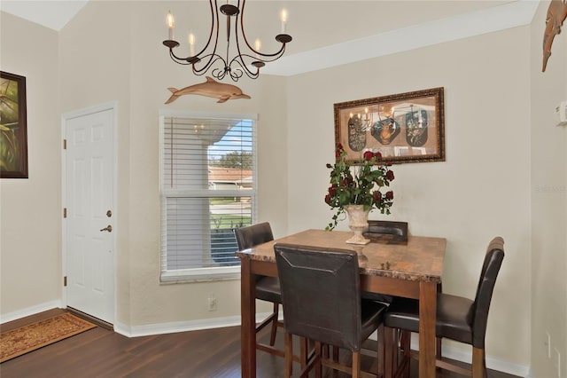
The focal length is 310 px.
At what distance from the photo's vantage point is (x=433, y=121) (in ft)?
8.31

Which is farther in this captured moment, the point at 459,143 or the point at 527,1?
the point at 459,143

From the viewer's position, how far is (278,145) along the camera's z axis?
3219 millimetres

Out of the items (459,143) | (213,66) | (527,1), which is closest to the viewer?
(527,1)

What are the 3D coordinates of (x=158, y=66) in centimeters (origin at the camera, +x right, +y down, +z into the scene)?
(-115, -113, 287)

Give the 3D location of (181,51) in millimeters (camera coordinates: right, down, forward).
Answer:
(-963, -1288, 2941)

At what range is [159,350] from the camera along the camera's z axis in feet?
8.27

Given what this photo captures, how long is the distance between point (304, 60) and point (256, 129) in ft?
2.60

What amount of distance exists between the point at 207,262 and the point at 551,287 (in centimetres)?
259

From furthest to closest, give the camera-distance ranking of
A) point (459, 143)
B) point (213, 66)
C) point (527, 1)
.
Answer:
point (213, 66) → point (459, 143) → point (527, 1)

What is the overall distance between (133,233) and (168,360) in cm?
111

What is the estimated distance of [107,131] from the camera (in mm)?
3025

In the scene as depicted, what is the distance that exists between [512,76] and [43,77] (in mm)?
4418

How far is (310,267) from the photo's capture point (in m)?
1.60

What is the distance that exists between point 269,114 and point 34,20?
2677 mm

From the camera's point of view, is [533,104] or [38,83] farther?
[38,83]

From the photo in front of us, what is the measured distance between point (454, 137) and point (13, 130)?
4.13 m

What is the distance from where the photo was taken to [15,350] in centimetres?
251

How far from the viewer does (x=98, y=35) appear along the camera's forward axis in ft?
10.1

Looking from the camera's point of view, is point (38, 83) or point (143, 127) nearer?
point (143, 127)

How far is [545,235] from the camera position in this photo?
1.92 m

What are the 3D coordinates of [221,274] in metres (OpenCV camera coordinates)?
(-0.59, 0.82, 3.01)

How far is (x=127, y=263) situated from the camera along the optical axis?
284cm
